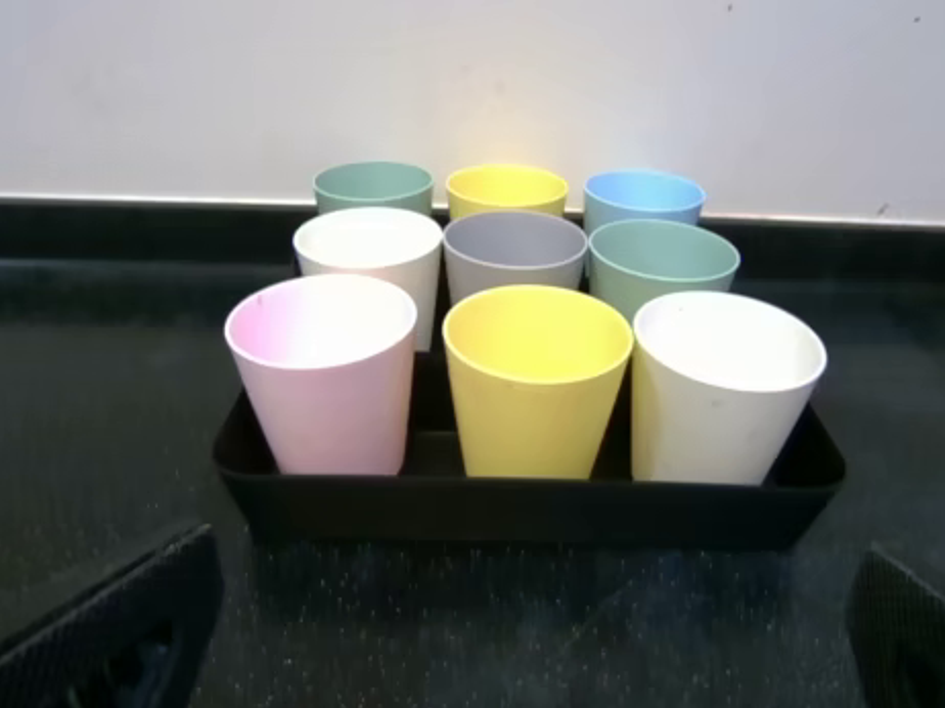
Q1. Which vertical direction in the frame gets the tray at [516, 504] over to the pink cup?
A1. up

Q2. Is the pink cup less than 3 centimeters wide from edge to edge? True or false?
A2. false

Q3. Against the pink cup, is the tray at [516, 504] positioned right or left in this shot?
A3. right

